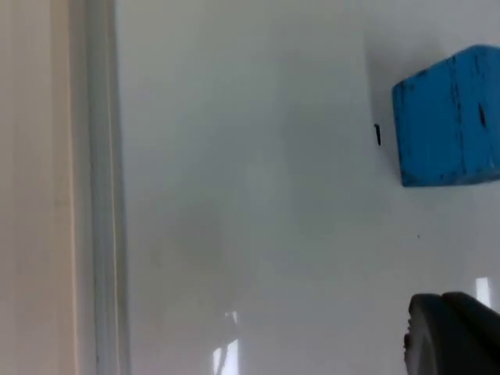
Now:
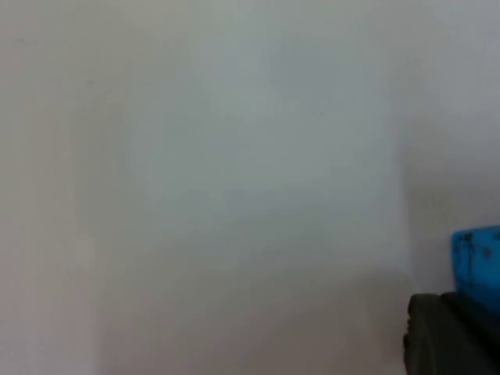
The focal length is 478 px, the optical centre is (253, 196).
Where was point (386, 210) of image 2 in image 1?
[357, 78]
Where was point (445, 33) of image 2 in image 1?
out of view
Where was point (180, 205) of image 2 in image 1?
[245, 53]
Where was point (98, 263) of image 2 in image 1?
[202, 76]
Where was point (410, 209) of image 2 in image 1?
[370, 80]
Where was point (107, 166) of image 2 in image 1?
[207, 24]
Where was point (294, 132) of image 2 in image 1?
[307, 24]
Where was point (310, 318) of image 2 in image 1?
[314, 130]
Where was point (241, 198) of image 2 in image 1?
[277, 55]
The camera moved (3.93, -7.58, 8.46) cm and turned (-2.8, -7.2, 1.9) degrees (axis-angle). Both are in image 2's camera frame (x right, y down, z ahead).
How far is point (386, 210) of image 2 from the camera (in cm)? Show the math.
Same point in image 1: (357, 78)
Lens distortion: small
With the camera's turn undone = (357, 78) rotated by (2.8, 7.2, -1.9) degrees = (419, 43)
Disparity in y = 43 - 210 = -167 px
Pixels from centre = 43 - 196 = -153 px
Depth = (focal length · move down - pixels from centre · move ahead) / disparity = (478 · (-7.58) - (-153) · 8.46) / (-167) = (-3623.24 - (-1294.38)) / (-167) = -2328.86 / (-167) = 13.9 cm
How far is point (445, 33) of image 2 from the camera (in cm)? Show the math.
Same point in image 1: out of view, so can't triangulate
Depth by eye ≈ 15.6 cm
